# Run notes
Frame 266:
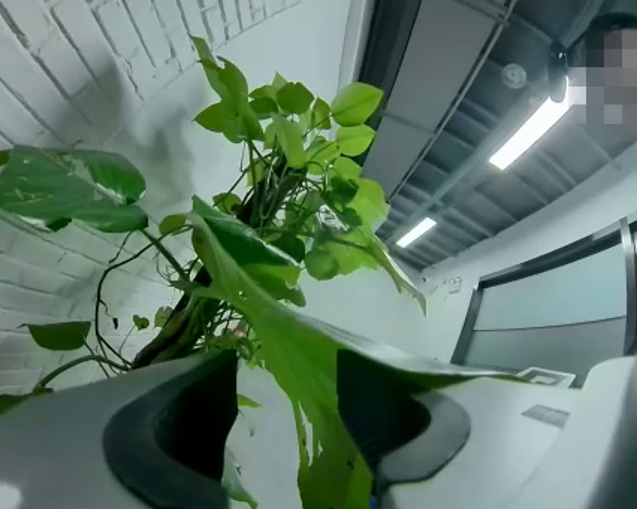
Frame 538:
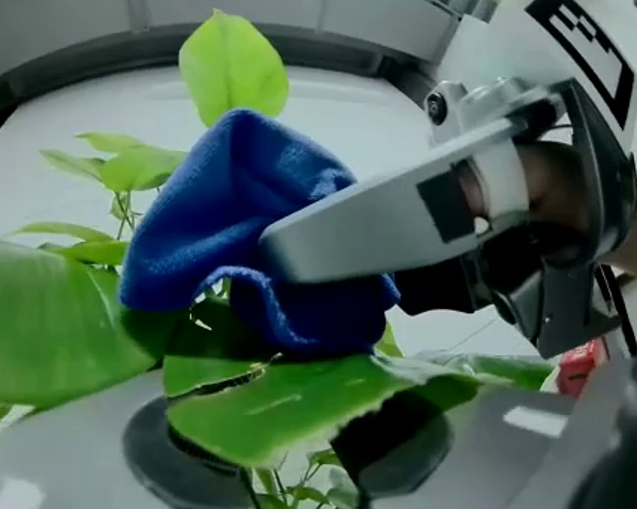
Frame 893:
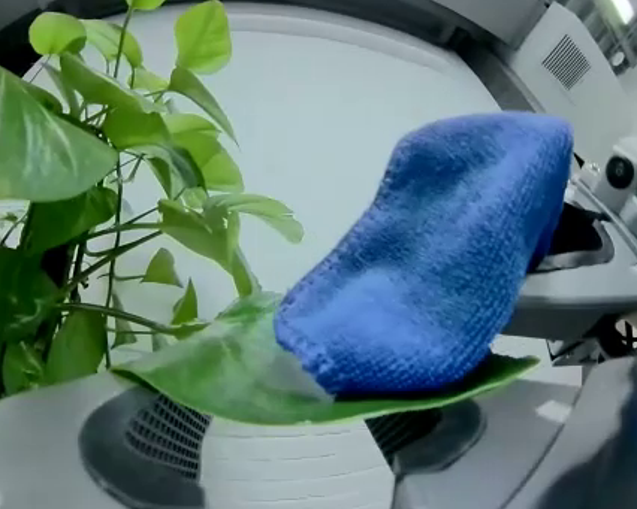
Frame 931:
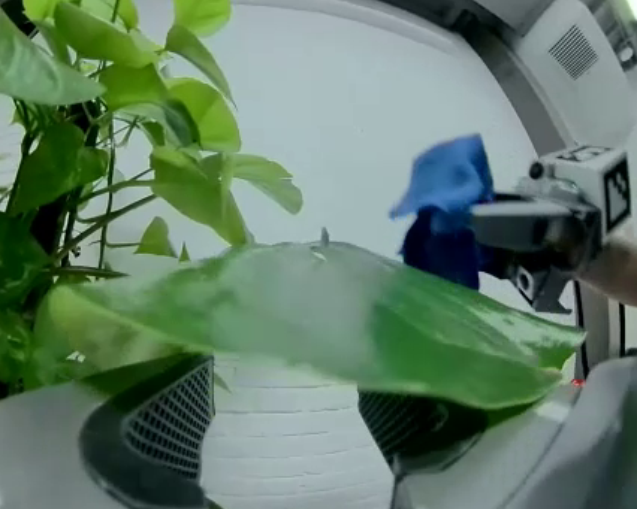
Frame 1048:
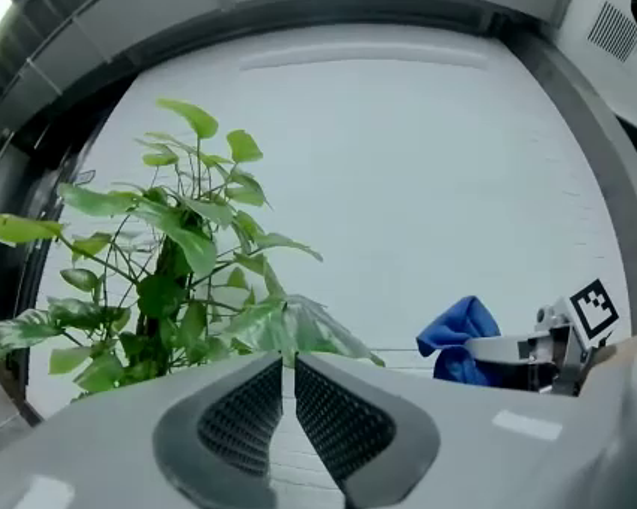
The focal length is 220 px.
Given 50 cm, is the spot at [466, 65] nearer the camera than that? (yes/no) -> No
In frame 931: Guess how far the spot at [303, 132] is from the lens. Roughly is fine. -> Somewhere near 65 cm.
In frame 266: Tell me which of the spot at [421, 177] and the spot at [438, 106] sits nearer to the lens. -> The spot at [438, 106] is the nearer one.
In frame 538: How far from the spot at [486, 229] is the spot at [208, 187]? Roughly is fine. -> Close to 12 cm.
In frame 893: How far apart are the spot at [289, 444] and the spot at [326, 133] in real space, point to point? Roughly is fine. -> ~95 cm
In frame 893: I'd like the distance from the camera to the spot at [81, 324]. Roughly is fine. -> It's 18 cm away.
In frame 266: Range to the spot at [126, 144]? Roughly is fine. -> 37 cm.
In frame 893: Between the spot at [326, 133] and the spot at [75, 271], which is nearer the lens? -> The spot at [75, 271] is nearer the lens.
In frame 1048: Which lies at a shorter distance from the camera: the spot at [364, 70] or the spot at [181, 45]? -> the spot at [364, 70]
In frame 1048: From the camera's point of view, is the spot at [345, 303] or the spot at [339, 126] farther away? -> Farther: the spot at [339, 126]
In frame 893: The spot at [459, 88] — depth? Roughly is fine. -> Estimated at 122 cm.
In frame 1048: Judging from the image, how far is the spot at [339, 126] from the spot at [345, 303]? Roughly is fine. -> About 81 cm, straight-line.
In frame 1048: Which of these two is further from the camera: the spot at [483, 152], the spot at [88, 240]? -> That would be the spot at [483, 152].
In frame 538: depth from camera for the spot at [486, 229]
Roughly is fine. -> It's roughly 8 cm from the lens.
